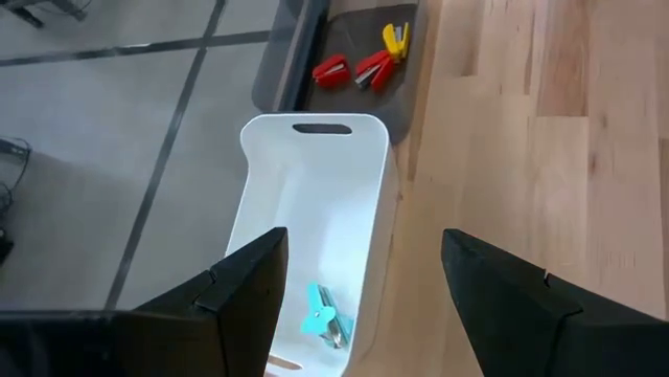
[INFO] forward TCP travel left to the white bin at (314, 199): 22.4 cm.
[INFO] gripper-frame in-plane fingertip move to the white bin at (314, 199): Left by 3.4 cm, down by 7.0 cm.
